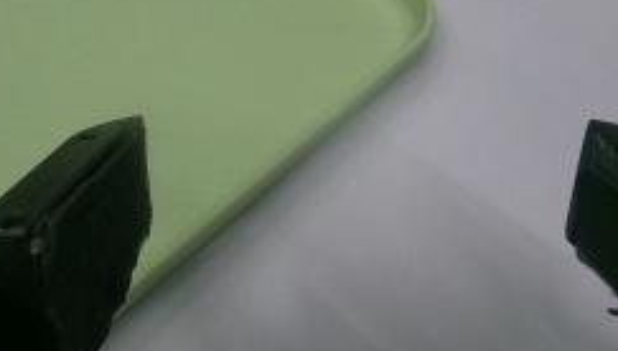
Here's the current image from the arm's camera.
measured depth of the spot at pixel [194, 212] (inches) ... 6
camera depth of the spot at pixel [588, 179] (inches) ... 4
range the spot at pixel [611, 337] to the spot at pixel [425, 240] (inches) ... 2
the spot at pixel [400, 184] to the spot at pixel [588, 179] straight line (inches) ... 3
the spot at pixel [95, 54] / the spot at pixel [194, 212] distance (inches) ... 3
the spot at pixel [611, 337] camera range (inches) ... 6
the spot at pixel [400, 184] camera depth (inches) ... 7
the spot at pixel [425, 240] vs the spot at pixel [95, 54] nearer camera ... spot at pixel [425, 240]
